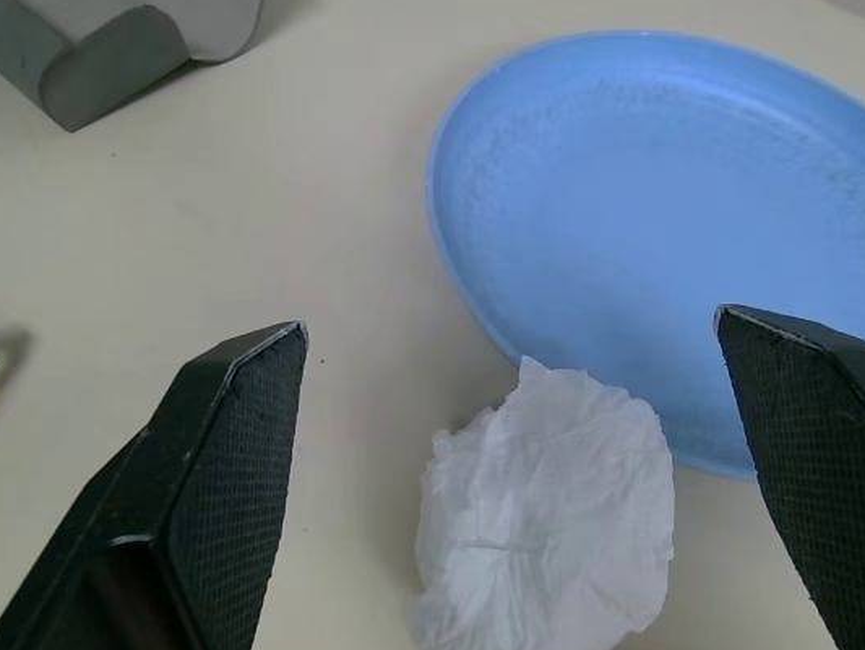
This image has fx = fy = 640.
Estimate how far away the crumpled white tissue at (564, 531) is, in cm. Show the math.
Physical span ≈ 5.1 cm
Endpoints: (421, 517), (673, 542)
Span in the image = √((673 - 421)² + (542 - 517)²) = 253 px
Depth = focal length × physical span / span in the image = 640 × 5.1 / 253 = 12.9 cm
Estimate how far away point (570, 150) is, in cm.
25.3
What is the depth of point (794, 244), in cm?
23.7
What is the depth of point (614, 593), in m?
0.124
